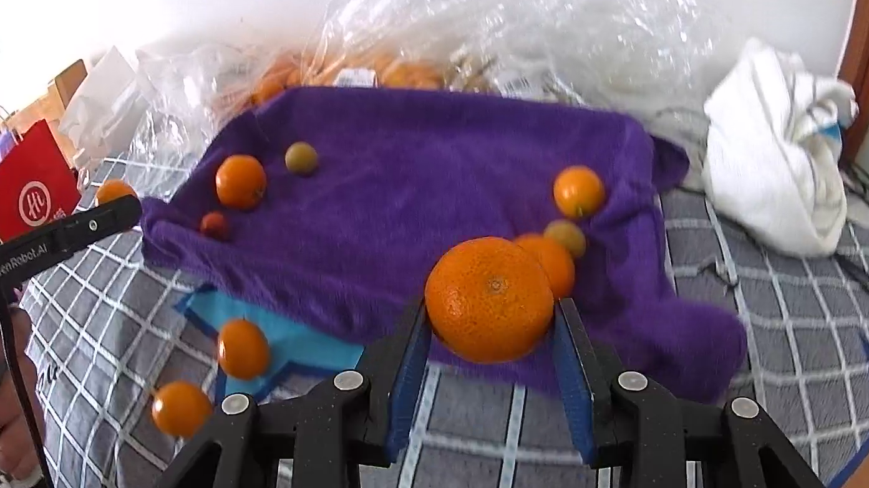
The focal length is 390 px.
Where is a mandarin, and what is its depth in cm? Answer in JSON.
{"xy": [490, 298], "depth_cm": 10.6}
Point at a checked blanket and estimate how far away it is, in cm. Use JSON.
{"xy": [495, 447], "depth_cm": 14.9}
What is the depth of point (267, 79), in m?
0.37
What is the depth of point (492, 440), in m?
0.15
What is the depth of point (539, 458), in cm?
14.4
